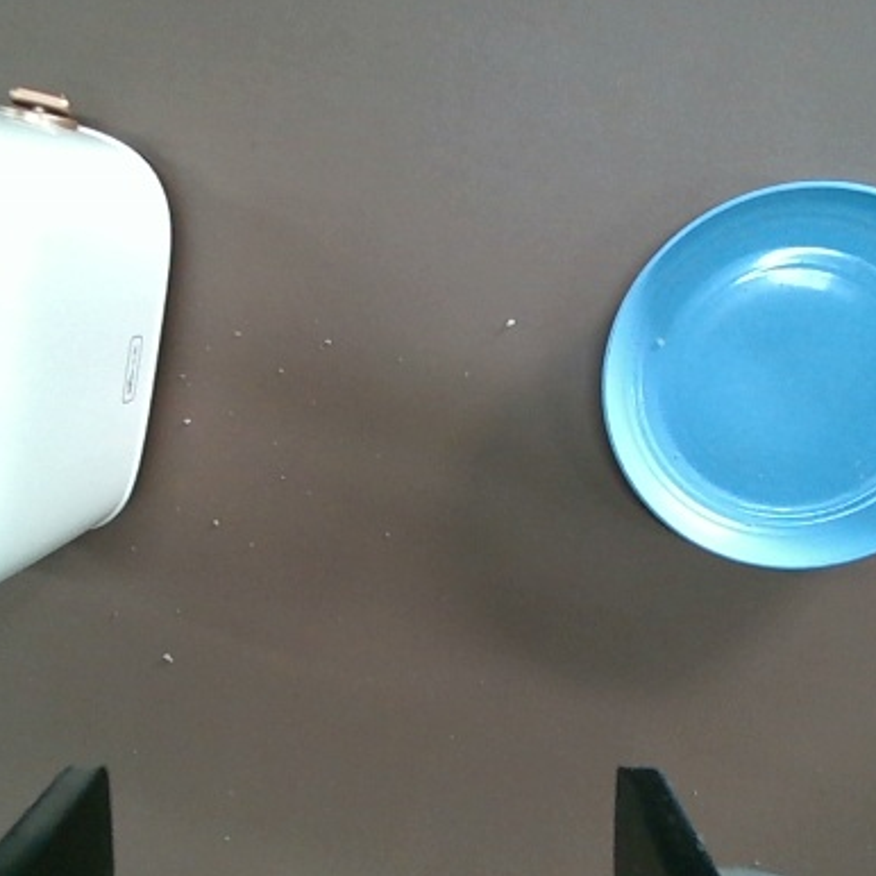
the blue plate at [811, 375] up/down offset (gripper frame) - up by 77 mm
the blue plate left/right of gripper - right
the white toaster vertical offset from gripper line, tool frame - up by 94 mm
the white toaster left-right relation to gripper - left
